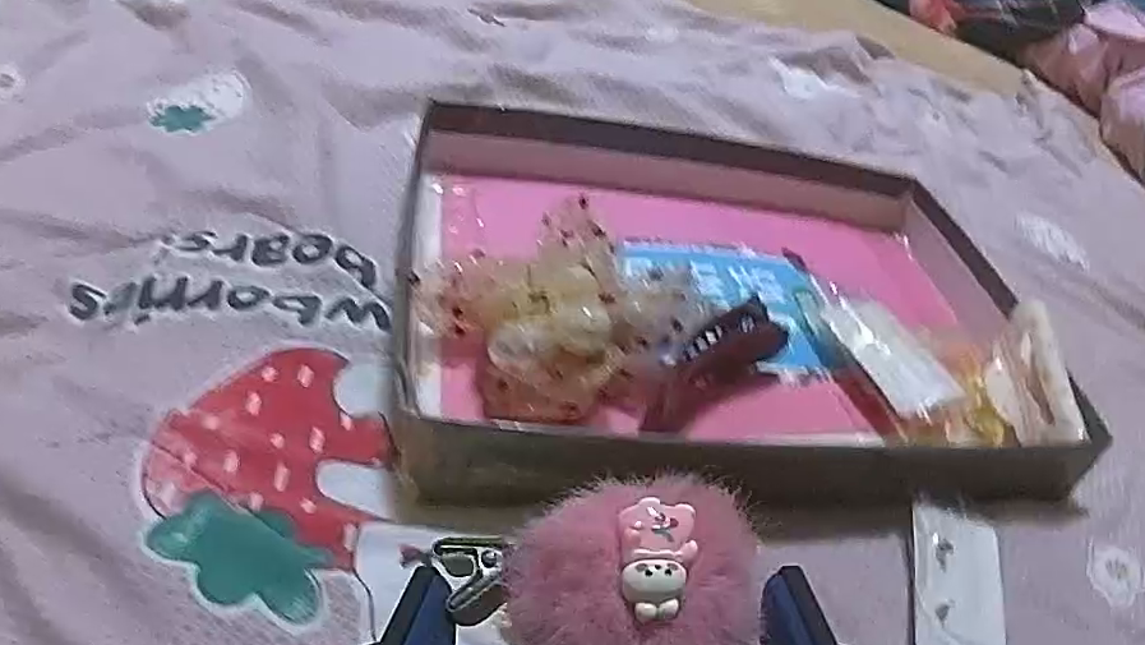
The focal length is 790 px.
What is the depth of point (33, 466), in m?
0.21
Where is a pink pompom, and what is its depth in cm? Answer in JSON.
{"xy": [628, 586], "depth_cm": 10.2}
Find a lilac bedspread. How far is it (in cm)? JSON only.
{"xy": [139, 96], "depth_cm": 38.2}
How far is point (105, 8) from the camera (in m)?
0.47
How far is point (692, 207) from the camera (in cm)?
43.1
